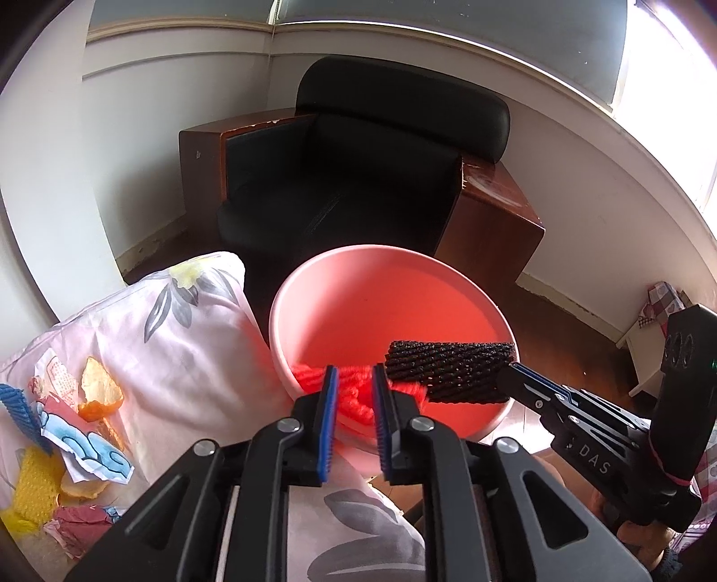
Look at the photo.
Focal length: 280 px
Does the black armchair near (358,180) or the flowered pillow near (157,336) sit farther from the camera? Answer: The black armchair
Quick check: how far is the flowered pillow near (157,336) from the pink bucket near (389,253) in centimetres? Answer: 25.3 cm
Say which is more distant from the camera: the pink bucket near (389,253) or the spot at (542,430). Answer: The spot at (542,430)
Report the depth value at the spot at (276,121). (Unit: centimetres) Answer: 65.9 cm
Could you estimate how much farther the spot at (350,206) is from the camera than the spot at (121,353) in centimetres? Answer: 50.6 cm
